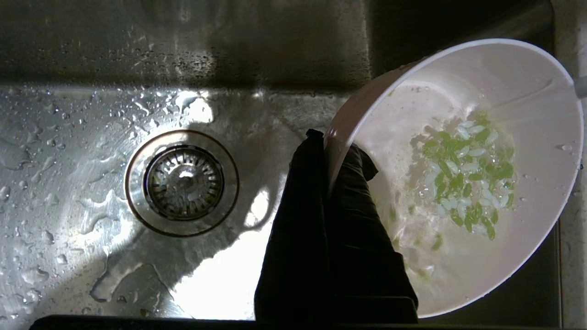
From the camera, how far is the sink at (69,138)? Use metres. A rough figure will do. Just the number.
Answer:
0.29
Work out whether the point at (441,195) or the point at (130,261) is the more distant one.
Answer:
point at (130,261)
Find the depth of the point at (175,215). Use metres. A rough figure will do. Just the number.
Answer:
0.32
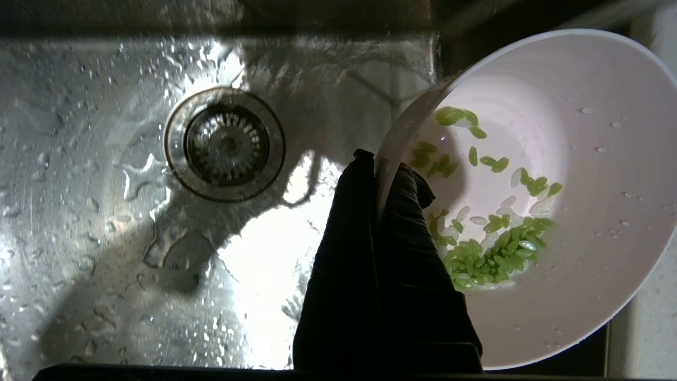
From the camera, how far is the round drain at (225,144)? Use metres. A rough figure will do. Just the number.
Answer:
0.35
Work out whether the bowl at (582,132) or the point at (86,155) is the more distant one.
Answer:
point at (86,155)
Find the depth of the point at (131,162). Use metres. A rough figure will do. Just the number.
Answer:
0.33
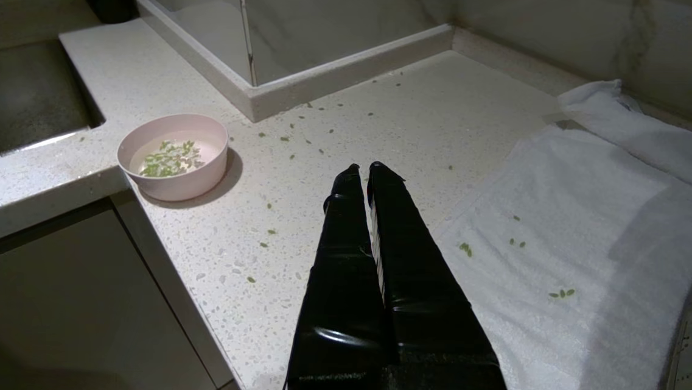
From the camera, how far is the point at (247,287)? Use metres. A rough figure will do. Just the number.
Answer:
0.36
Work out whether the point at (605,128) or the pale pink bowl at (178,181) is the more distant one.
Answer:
point at (605,128)
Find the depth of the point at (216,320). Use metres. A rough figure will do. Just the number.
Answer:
0.34
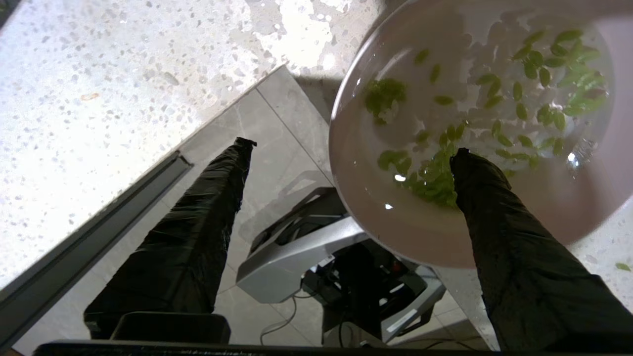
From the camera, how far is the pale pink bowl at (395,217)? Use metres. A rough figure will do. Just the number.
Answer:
0.16
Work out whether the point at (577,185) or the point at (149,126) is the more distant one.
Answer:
point at (149,126)
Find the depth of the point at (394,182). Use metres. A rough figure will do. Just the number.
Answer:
0.17
